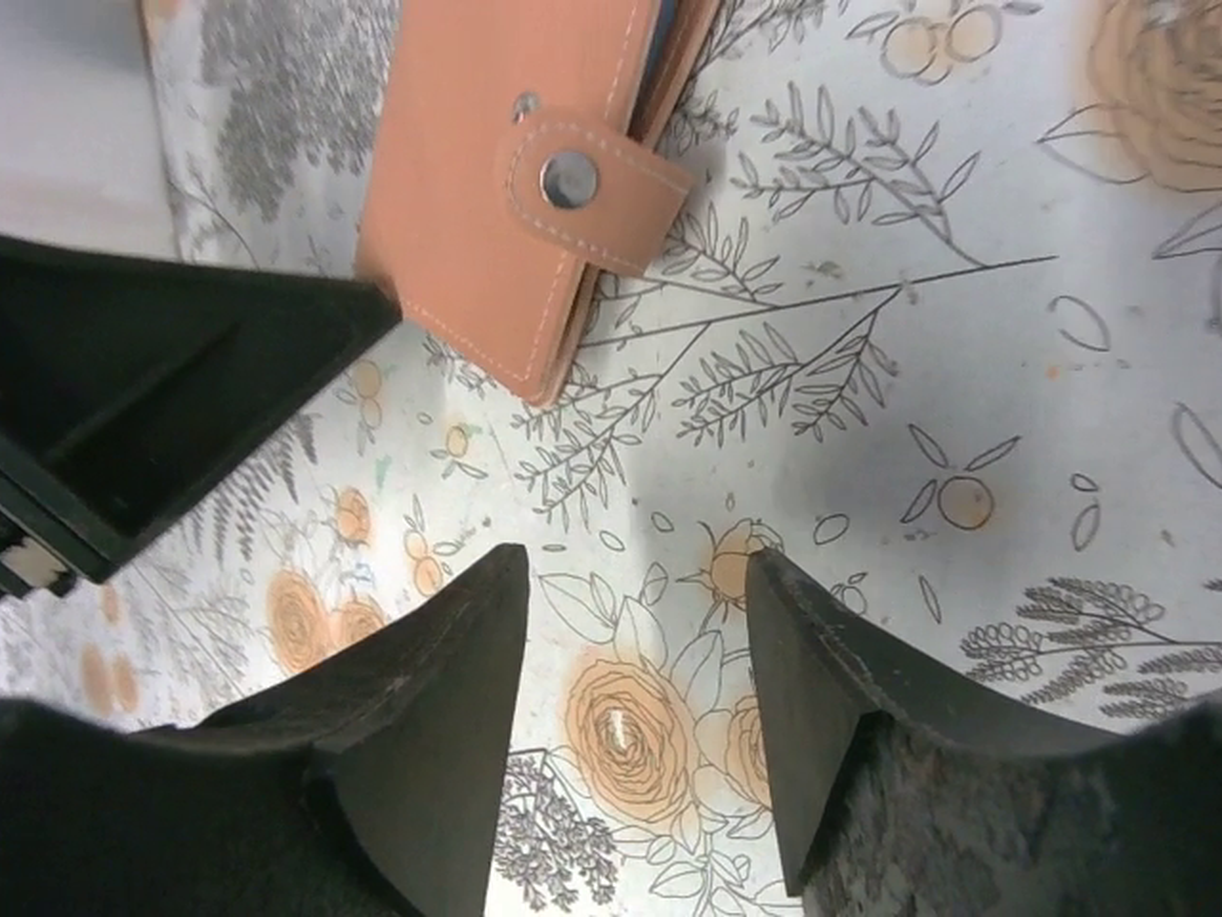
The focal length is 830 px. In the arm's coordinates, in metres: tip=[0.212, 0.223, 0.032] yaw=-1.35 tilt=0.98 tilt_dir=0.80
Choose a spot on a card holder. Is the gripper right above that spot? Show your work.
Card holder: pixel (527, 195)
Going straight down, the gripper lands at: (725, 543)
Offset right in the picture: about -0.013 m
Offset up in the picture: about 0.065 m
Picture right, in the arm's axes = (cos(yaw), sin(yaw)) = (cos(-1.35), sin(-1.35)) = (0.219, -0.976)
Picture up, in the arm's axes = (-sin(yaw), cos(yaw)) = (0.976, 0.219)
Move = offset right * picture right + offset up * picture up = -0.013 * (0.219, -0.976) + 0.065 * (0.976, 0.219) = (0.061, 0.027) m
Goal = tip + move = (0.212, 0.223) + (0.061, 0.027) = (0.273, 0.250) m
Length of the move = sqrt(0.061^2 + 0.027^2) = 0.067 m
Lined up (within 0.02 m)? 0.067 >= 0.02, so no
